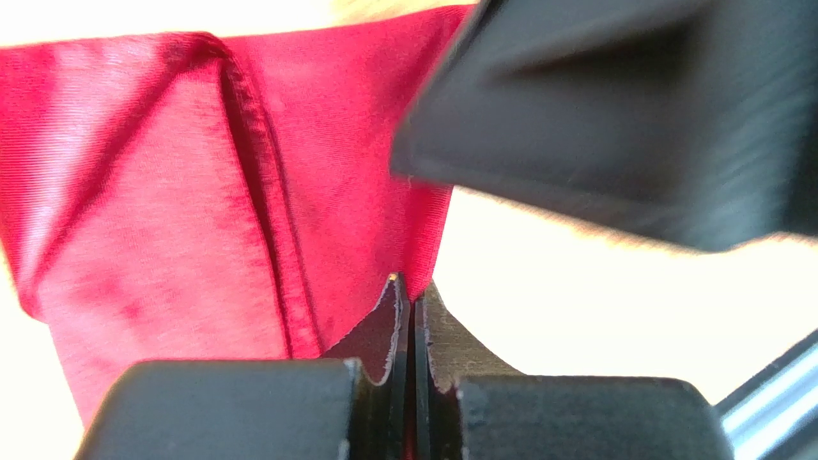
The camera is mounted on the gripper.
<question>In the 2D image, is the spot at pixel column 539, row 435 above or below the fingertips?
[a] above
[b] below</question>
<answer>b</answer>
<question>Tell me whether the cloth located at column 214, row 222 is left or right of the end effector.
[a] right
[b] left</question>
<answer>b</answer>
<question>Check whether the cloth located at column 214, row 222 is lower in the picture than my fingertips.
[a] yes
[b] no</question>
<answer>b</answer>
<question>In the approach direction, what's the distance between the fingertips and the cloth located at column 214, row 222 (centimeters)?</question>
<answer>1.5 centimeters</answer>
